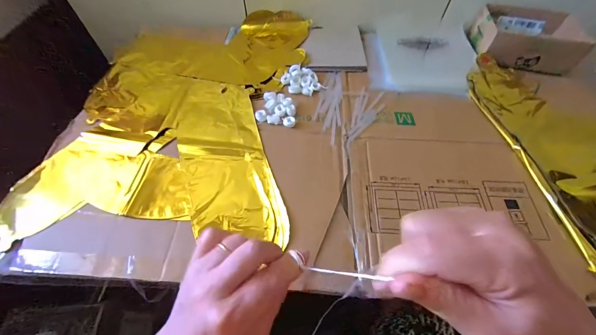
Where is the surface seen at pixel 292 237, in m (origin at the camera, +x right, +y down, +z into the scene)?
(-0.008, 0.094, 0.360)

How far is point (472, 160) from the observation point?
43.0 centimetres

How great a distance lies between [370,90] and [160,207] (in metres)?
0.424

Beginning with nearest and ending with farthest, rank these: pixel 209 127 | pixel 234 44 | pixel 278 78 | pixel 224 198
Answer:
1. pixel 224 198
2. pixel 209 127
3. pixel 278 78
4. pixel 234 44

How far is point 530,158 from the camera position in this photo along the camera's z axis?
0.430m

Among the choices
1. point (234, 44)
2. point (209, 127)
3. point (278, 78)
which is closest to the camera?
point (209, 127)

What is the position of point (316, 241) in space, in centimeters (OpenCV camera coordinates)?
(2.5, 10.0, 36.3)

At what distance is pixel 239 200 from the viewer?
1.302 feet

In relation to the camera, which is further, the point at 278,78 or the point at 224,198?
the point at 278,78

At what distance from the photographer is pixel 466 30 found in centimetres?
65.9

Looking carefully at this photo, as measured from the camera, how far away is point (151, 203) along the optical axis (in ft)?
1.278

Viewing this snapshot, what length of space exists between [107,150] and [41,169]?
10.0cm

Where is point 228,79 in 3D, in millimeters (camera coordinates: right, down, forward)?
(-141, -178, 543)

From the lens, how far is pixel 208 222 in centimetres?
37.2

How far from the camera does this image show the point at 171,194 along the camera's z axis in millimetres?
398

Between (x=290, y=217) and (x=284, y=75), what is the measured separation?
30.3 centimetres

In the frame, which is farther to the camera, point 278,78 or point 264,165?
point 278,78

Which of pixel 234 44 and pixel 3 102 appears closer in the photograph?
pixel 3 102

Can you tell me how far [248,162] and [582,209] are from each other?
1.608 feet

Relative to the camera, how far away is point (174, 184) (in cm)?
40.8

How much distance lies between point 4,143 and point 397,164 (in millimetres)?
590

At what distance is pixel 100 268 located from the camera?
1.136 ft

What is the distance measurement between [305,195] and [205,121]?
0.226 m
